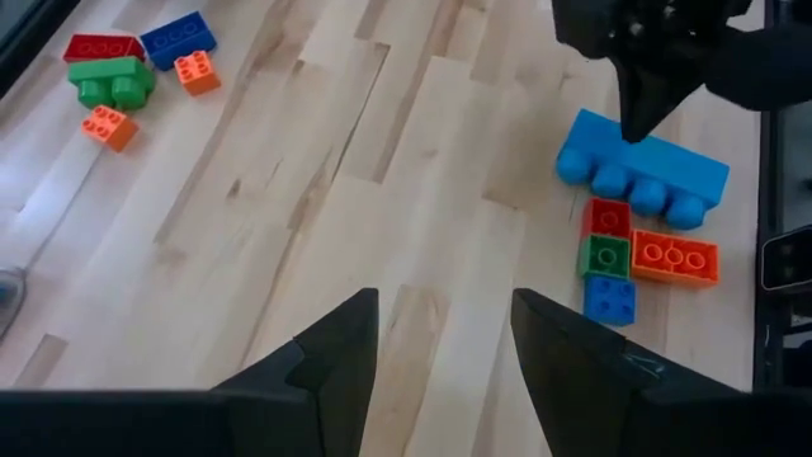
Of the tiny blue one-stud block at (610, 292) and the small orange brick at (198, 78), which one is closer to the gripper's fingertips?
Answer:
tiny blue one-stud block
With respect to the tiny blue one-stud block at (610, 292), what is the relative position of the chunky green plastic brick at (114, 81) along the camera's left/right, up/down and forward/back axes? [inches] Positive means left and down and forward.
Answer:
[16.9, -7.4, 3.0]
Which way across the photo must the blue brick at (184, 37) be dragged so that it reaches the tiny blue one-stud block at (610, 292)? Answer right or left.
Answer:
right
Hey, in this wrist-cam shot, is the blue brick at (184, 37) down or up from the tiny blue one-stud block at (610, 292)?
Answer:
up
